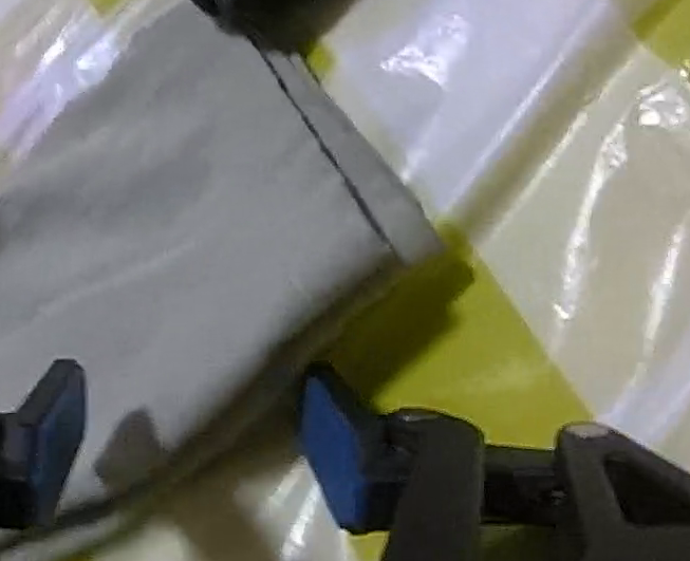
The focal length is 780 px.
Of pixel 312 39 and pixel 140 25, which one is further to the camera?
pixel 140 25

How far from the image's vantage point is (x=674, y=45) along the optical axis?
0.158 m

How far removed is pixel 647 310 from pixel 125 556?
0.129 m

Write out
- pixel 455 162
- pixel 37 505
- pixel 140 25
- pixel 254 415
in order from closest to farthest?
1. pixel 37 505
2. pixel 254 415
3. pixel 455 162
4. pixel 140 25

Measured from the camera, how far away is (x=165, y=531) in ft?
0.564

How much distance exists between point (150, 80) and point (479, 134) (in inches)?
3.54

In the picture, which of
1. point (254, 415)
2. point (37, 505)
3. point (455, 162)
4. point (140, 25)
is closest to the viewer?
point (37, 505)

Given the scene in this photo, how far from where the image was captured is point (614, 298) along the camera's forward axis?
0.149 metres

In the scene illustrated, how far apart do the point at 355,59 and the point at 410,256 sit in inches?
2.84

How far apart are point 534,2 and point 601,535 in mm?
144

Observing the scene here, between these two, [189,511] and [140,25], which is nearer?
[189,511]

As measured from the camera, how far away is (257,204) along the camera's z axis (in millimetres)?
167

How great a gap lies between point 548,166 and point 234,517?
0.333ft

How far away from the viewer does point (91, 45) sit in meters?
0.274

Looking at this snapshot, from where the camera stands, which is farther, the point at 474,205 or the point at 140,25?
the point at 140,25

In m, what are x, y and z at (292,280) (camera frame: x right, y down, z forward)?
(-0.010, 0.000, 0.150)

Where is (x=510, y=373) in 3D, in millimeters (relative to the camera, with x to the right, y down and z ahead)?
(34, 19, 155)

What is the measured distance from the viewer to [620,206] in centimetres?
15.5

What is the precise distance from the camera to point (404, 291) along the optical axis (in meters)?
0.165

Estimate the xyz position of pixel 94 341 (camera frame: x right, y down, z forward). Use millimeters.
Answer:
(-56, 14, 170)

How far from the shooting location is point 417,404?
16.2cm

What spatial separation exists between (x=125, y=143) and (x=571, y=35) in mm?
112

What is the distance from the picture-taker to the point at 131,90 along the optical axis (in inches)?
7.98
